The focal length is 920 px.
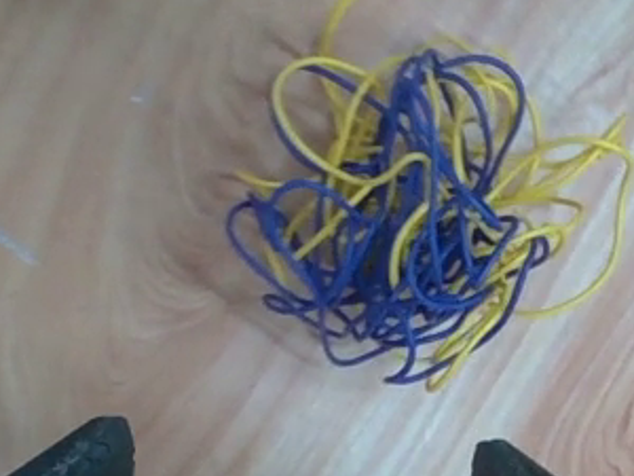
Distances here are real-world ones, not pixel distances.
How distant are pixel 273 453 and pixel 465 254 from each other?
92 millimetres

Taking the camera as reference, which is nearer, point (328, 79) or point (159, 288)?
point (328, 79)

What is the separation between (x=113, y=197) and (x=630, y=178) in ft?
0.515

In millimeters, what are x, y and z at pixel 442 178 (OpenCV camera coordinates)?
(31, -14, 229)

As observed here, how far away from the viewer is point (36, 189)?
9.92 inches

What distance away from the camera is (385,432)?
27.6 cm

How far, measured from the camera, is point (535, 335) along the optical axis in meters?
0.284

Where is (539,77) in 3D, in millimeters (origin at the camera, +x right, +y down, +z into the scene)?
(66, -47, 280)

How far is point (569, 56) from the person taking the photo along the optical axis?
28.1 cm

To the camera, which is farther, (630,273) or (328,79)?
(630,273)

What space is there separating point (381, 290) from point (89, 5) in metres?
0.110

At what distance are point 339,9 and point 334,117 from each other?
3.0 cm

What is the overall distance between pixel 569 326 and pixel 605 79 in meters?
0.076

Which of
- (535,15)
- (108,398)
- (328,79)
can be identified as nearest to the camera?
(328,79)

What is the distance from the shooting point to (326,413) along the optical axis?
27.2cm

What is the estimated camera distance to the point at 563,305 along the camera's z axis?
0.283 metres

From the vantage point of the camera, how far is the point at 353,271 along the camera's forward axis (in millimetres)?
234

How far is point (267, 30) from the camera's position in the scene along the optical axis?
0.861 ft

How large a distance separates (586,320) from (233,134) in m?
0.124

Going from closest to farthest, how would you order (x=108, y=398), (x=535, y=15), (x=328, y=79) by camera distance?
1. (x=328, y=79)
2. (x=108, y=398)
3. (x=535, y=15)

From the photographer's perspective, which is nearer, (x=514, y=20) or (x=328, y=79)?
(x=328, y=79)

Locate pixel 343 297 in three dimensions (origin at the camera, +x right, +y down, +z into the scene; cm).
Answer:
(0.7, 1.6, 24.0)

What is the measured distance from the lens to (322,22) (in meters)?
0.266
